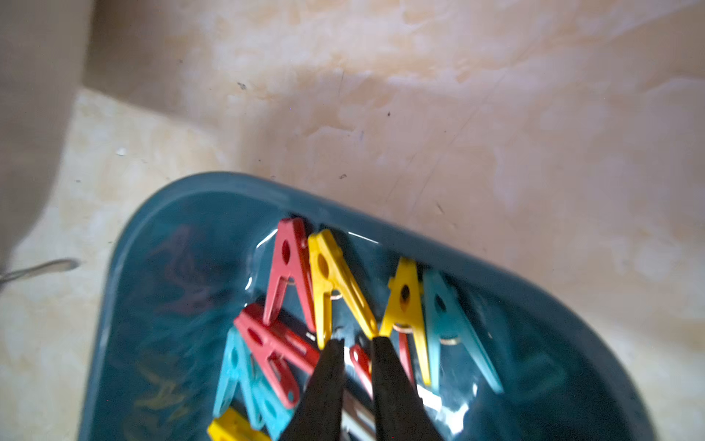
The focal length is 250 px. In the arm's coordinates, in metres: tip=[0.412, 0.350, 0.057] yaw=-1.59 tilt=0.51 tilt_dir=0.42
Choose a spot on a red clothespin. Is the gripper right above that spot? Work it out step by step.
Red clothespin: at (360, 368)
Going straight down, the gripper lands at: (376, 328)
Error right in the image: about -0.009 m
Error up in the image: about -0.023 m
Image right, in the arm's axes = (cos(yaw), sin(yaw)) = (cos(-1.59), sin(-1.59)) = (-0.019, -1.000)
Image up, in the arm's axes = (-sin(yaw), cos(yaw)) = (1.000, -0.019)
Move = error right * image right + error up * image up = -0.009 * (-0.019, -1.000) + (-0.023) * (1.000, -0.019) = (-0.023, 0.009) m
New position = tip + move = (0.412, 0.350) + (-0.023, 0.009) = (0.389, 0.359) m
Distance to move = sqrt((-0.023)^2 + 0.009^2) = 0.025 m
Lined up (within 0.02 m)? 0.025 >= 0.02, so no
